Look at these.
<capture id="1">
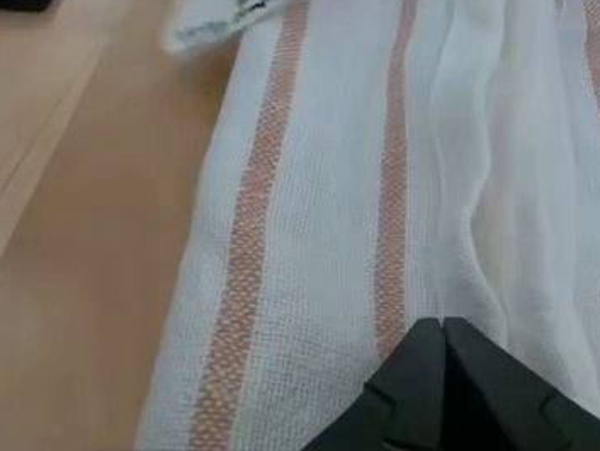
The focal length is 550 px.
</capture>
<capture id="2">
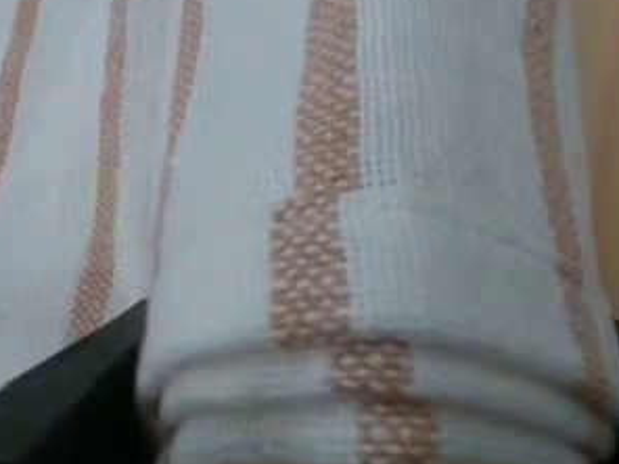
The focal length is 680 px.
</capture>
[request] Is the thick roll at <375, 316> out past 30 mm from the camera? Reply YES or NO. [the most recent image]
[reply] YES.
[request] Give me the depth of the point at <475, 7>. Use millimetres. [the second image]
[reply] Approx. 86 mm.
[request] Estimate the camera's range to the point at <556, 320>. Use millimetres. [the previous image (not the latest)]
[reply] Approx. 112 mm.
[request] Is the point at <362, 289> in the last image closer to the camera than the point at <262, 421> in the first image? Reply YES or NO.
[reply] YES.
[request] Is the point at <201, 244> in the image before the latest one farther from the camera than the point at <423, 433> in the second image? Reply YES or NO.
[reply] YES.
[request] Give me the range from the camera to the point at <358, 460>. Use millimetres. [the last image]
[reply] Approx. 66 mm.
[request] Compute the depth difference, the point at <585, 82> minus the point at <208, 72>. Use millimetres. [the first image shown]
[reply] Approx. -26 mm.
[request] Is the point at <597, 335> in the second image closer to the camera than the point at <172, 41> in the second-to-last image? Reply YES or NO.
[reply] YES.
